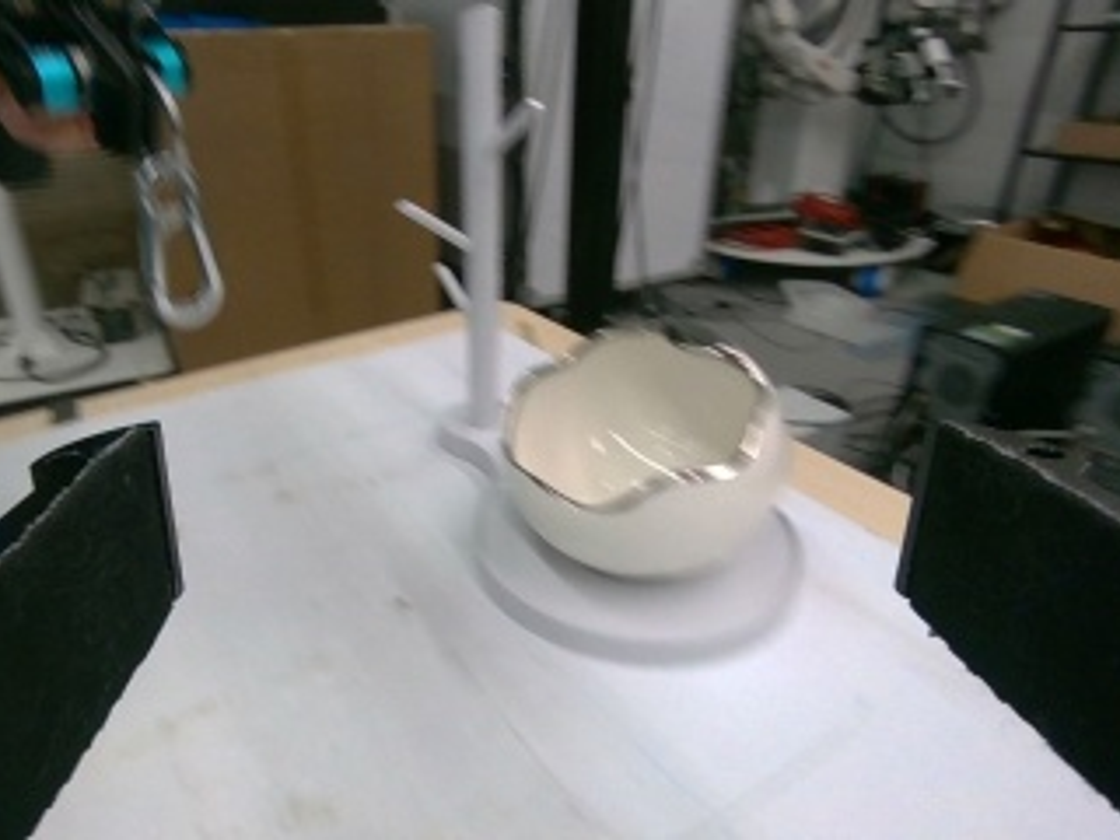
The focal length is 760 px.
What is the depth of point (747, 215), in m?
2.930
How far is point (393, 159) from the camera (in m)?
2.026
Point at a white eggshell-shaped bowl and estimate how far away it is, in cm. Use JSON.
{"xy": [642, 432], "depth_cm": 41.3}
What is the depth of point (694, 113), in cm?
232.3
